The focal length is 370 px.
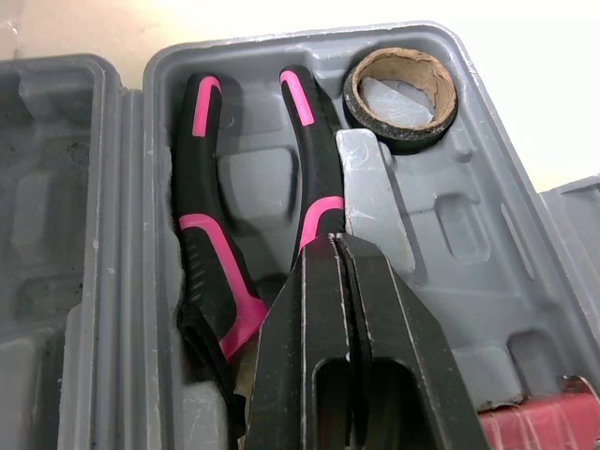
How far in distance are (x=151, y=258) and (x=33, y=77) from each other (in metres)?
0.075

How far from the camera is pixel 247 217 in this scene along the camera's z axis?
0.366 ft

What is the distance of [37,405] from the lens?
3.24 inches

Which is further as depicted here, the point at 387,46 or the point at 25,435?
the point at 387,46

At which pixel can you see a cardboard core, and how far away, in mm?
(400, 98), 127 mm

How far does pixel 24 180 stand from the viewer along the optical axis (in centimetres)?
11.3

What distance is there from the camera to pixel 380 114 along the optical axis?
4.83 inches

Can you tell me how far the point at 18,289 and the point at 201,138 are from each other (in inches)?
2.57

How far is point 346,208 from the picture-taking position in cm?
10.5

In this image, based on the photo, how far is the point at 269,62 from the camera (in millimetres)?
126

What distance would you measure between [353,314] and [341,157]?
61 mm

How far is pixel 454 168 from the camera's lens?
0.120 metres

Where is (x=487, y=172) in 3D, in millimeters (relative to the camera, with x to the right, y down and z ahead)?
(57, -18, 113)

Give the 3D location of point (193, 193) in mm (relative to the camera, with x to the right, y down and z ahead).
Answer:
(-30, -10, 104)

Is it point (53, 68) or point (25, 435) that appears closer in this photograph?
point (25, 435)

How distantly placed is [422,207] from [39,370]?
11.0cm

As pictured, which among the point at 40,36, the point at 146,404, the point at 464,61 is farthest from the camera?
the point at 40,36

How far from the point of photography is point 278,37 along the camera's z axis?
0.122 m
